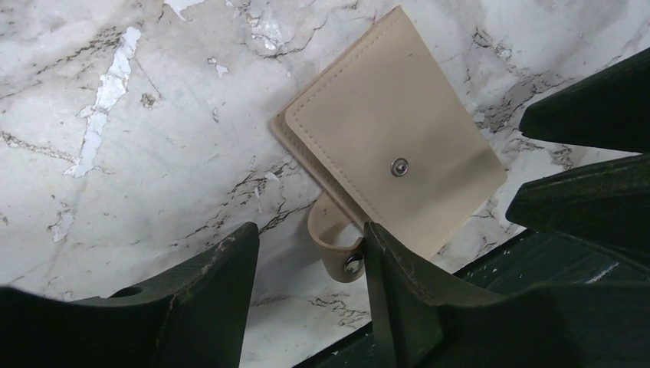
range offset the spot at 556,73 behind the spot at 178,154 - 6.3 cm
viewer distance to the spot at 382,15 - 15.4 cm
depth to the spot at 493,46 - 17.9 cm
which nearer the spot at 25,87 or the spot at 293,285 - The spot at 25,87
